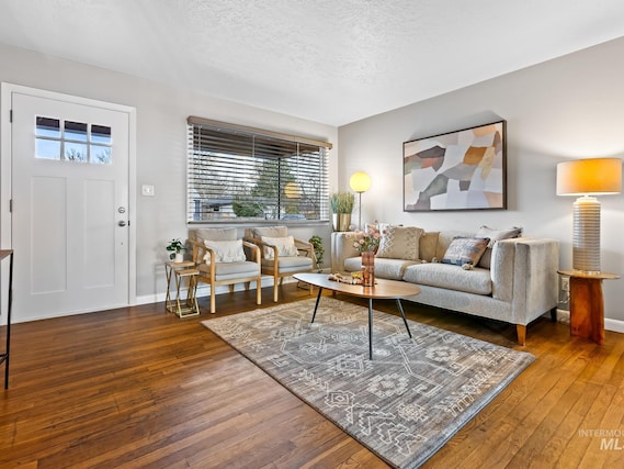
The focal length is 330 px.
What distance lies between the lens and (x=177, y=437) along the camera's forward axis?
1.42 meters

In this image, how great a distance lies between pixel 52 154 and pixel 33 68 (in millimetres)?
774

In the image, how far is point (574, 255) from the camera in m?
2.71

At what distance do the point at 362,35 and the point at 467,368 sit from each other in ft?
8.54

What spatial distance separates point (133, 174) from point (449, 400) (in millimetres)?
3506

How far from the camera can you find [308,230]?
16.4 feet

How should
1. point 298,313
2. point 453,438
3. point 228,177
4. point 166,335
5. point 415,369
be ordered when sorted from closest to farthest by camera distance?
point 453,438 → point 415,369 → point 166,335 → point 298,313 → point 228,177

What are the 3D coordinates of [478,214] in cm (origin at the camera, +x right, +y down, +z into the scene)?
(184, -22, 366)

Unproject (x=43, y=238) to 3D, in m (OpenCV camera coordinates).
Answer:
(-2.52, 0.04, 3.03)

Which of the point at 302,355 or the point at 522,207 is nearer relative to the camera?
the point at 302,355

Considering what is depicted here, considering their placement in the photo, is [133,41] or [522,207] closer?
[133,41]

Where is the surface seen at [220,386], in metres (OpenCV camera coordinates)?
(-0.52, 0.86, 1.86)

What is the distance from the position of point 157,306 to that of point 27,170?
1734 millimetres

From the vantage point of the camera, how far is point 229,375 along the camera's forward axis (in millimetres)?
1996

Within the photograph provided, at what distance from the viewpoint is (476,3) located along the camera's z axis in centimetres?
230

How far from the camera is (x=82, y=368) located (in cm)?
207

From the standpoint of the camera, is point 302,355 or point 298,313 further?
point 298,313

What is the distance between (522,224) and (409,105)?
203 centimetres

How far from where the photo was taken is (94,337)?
2.59m

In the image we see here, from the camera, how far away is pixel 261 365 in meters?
2.11

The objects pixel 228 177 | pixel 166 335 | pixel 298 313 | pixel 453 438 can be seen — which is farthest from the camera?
pixel 228 177

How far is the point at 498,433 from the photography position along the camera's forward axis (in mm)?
1469

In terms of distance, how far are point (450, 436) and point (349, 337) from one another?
1184 millimetres
